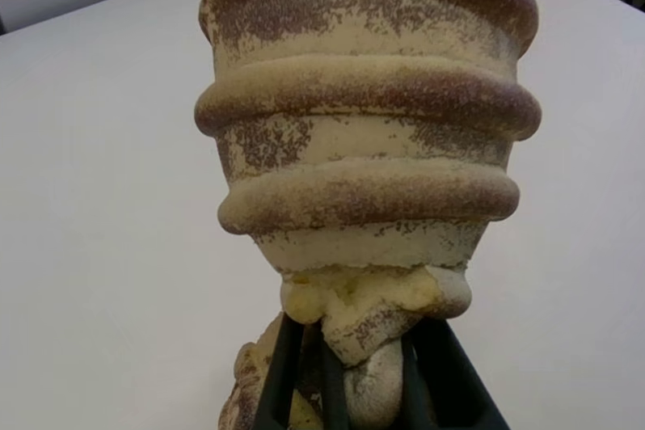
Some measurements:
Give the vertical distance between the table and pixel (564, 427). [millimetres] 0 mm
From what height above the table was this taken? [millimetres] 180 mm
